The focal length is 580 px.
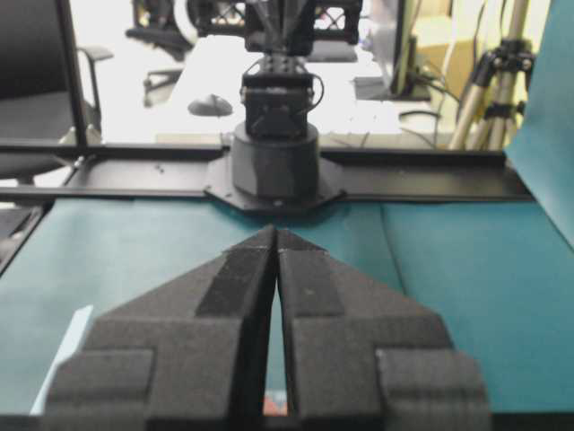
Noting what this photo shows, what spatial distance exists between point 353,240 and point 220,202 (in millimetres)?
175

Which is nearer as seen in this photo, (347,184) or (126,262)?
(126,262)

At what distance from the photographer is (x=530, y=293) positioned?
58.4cm

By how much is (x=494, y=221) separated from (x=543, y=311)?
171 mm

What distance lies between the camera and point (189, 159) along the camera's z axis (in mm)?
843

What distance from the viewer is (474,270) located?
0.614m

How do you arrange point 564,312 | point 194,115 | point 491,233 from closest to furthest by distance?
point 564,312, point 491,233, point 194,115

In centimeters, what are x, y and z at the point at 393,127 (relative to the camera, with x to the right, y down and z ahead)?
(21.5, -18.9, 114.1)

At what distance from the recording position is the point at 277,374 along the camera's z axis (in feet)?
1.572

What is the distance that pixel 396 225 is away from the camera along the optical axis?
0.683m

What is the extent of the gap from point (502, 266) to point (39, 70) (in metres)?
1.579

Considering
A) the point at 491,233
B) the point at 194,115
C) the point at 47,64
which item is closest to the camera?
the point at 491,233

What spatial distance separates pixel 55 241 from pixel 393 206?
1.318ft

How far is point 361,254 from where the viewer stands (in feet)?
2.058

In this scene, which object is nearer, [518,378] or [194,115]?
[518,378]

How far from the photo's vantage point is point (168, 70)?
2890mm

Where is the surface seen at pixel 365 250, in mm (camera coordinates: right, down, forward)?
(89, 30, 633)

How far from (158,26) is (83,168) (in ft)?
8.161

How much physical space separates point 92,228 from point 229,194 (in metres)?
0.165

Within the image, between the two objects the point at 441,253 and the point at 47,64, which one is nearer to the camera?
the point at 441,253

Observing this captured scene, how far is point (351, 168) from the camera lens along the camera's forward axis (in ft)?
2.659

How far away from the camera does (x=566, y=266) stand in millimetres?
628

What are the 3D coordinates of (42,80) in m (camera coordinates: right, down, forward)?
(-0.734, -0.436, 1.776)
